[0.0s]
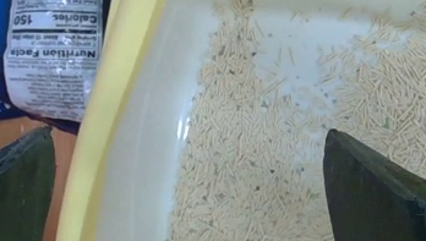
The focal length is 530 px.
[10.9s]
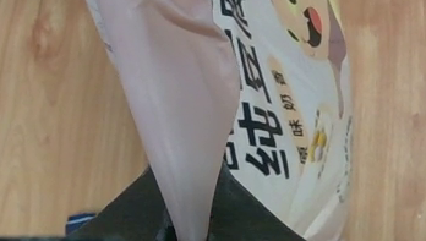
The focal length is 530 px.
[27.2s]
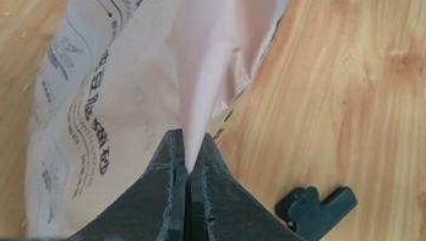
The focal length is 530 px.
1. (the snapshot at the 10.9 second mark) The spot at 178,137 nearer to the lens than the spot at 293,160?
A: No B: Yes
B: Yes
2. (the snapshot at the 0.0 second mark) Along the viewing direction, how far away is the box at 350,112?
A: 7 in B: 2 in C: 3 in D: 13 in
D: 13 in
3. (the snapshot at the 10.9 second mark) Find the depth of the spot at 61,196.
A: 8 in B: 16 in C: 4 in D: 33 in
B: 16 in
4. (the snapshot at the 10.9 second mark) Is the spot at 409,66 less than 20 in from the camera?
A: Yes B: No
A: Yes
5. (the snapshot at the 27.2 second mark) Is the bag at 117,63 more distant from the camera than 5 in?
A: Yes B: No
A: Yes
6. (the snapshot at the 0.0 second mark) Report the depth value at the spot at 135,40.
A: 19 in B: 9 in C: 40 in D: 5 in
B: 9 in
